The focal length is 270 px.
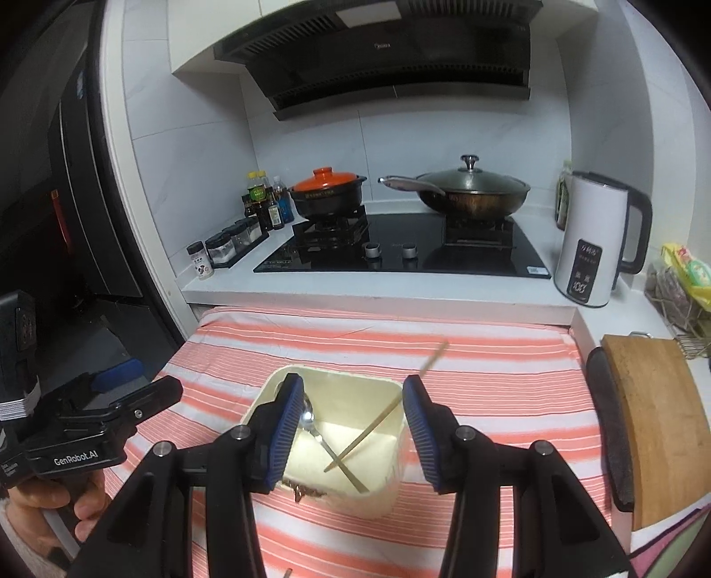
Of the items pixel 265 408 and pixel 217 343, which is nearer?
pixel 265 408

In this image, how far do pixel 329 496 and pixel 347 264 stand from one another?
1.739 ft

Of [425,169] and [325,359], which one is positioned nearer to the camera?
[325,359]

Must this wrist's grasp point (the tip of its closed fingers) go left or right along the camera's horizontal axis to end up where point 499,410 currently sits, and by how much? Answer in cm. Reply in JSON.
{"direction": "right", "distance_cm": 21.4}

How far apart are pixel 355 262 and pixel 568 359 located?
20.17 inches

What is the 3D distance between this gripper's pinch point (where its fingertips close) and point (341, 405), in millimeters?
211

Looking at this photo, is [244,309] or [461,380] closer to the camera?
[461,380]

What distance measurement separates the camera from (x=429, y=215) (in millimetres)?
873

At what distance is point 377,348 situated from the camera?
482 mm

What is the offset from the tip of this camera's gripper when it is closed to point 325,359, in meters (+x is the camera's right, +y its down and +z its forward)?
(-0.047, 0.057, 0.356)

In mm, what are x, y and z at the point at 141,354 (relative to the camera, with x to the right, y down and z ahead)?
(-1117, 248, 1125)

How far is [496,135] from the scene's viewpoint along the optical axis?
701 millimetres

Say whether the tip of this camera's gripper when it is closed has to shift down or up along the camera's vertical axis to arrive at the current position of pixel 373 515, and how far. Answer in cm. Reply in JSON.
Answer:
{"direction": "down", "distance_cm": 19.6}

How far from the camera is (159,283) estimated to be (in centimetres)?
66.4

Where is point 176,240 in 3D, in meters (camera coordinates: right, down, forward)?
(-0.539, -0.206, 0.702)

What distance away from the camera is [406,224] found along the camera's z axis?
0.826 metres

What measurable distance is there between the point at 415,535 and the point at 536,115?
3.724ft

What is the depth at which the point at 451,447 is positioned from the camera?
7.0cm

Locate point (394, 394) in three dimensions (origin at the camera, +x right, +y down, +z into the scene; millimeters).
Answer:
(47, 93, 280)

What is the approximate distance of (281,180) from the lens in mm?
1048

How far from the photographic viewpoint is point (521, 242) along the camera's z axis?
0.620m

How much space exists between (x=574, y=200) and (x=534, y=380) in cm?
32.9

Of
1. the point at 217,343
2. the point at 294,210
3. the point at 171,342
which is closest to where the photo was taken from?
the point at 217,343

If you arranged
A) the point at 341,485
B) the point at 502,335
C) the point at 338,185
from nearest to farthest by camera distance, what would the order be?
the point at 341,485, the point at 502,335, the point at 338,185

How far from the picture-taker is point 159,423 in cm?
39.3

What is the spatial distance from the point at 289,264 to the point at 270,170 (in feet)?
1.957

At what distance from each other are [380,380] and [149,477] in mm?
244
